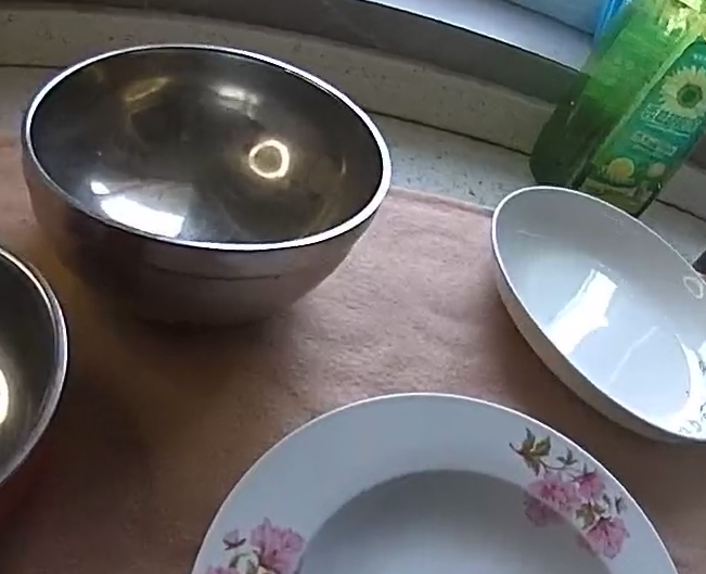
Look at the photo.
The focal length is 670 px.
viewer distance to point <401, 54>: 48.1 cm
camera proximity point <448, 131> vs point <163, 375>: Point <163, 375>
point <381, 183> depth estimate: 25.5 cm
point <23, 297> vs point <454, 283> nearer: Point <23, 297>
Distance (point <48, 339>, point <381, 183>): 13.4 cm
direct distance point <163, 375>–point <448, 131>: 35.0 cm
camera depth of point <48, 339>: 18.6 cm
